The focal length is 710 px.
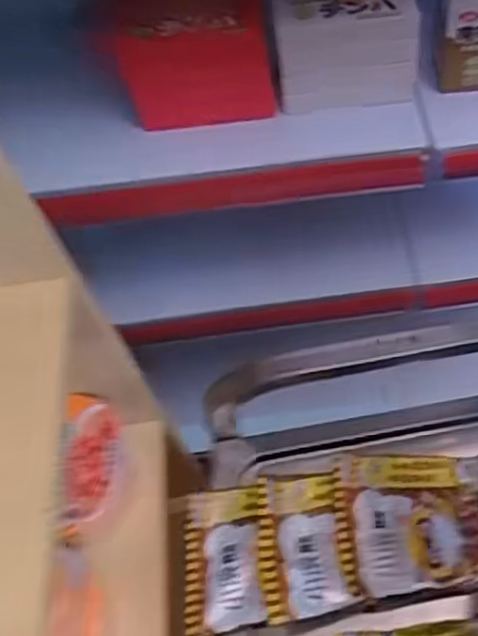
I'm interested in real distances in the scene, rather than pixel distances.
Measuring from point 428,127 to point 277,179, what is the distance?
20.3 centimetres

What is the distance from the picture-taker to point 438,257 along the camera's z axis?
94.2 centimetres

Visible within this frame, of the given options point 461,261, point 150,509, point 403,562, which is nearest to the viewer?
point 403,562

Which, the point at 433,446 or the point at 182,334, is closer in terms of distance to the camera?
the point at 433,446

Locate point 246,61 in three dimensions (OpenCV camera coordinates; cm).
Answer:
(0.8, -26.0, 69.1)

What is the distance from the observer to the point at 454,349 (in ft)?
2.155

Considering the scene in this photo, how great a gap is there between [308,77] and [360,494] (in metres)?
0.420

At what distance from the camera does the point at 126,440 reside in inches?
32.40

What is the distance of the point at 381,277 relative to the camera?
95.9 centimetres

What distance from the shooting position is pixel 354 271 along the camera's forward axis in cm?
95.6

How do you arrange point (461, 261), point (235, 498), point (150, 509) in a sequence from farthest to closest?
point (461, 261), point (150, 509), point (235, 498)

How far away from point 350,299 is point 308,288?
0.206 feet

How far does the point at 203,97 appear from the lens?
73.2 cm

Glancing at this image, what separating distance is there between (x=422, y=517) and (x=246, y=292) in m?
0.406

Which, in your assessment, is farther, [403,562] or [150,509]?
[150,509]

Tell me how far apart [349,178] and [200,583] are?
0.418m

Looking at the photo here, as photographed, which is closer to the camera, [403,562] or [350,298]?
[403,562]

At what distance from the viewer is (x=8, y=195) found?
1.609 feet

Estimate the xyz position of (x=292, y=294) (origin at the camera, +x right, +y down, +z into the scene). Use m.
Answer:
(0.076, -0.035, 0.974)

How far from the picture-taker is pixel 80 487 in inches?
28.26

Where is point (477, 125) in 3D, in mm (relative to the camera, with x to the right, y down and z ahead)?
(281, -227, 779)

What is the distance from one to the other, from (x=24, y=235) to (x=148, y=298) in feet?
1.509

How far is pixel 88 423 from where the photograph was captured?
2.393ft
